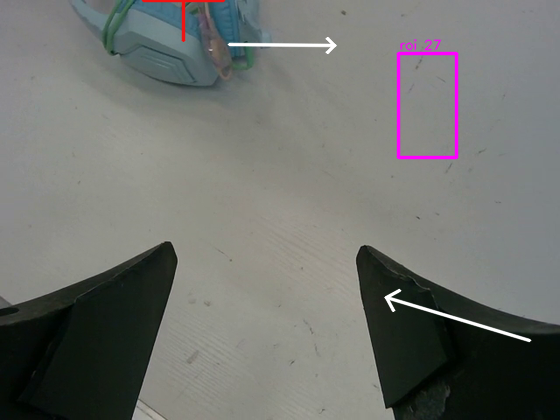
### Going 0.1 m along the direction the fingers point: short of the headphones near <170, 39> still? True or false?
true

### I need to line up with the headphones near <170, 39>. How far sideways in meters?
left by 0.096 m

